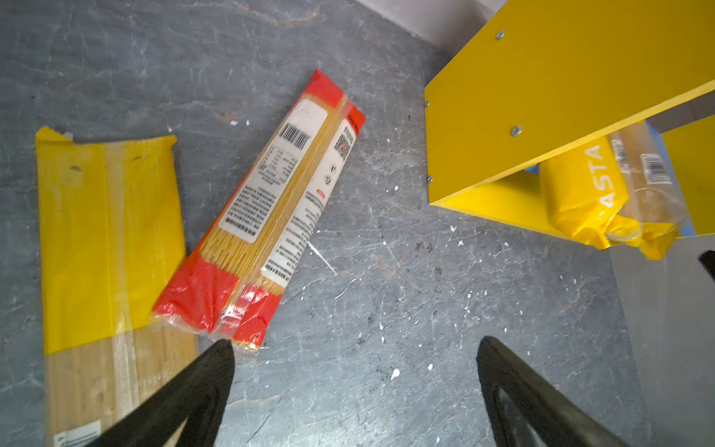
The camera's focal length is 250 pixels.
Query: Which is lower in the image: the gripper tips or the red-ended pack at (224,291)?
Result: the gripper tips
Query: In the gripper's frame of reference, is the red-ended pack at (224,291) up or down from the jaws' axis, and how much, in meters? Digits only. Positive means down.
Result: 0.065
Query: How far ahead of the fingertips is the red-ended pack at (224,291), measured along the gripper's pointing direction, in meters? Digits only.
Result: 0.103
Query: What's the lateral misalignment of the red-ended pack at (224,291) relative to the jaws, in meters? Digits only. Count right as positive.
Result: -0.111
